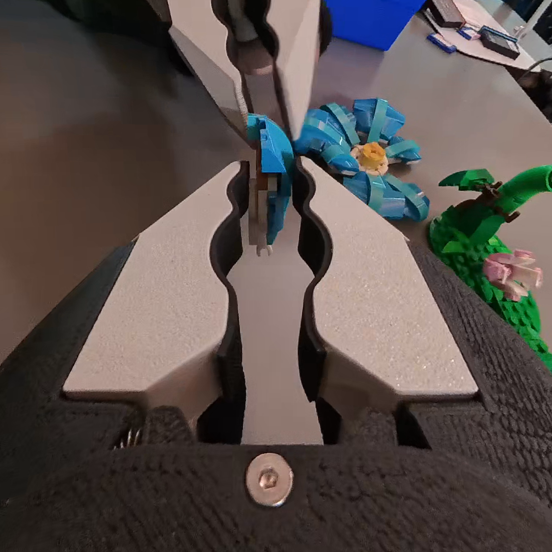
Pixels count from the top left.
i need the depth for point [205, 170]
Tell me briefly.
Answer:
The camera sees point [205, 170] at a depth of 23.4 cm.
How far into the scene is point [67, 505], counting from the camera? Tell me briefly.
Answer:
Relative to the camera, point [67, 505] sits at a depth of 5.4 cm.
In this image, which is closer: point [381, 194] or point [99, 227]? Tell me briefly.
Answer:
From the camera's viewpoint, the closer of point [381, 194] and point [99, 227] is point [99, 227].
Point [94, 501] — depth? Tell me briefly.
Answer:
The camera is separated from point [94, 501] by 5.4 cm.
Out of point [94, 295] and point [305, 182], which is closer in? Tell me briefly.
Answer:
Comparing point [94, 295] with point [305, 182], the nearer to the camera is point [94, 295].
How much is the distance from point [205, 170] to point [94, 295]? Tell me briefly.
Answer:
Point [94, 295] lies at a distance from point [205, 170] of about 16.6 cm.
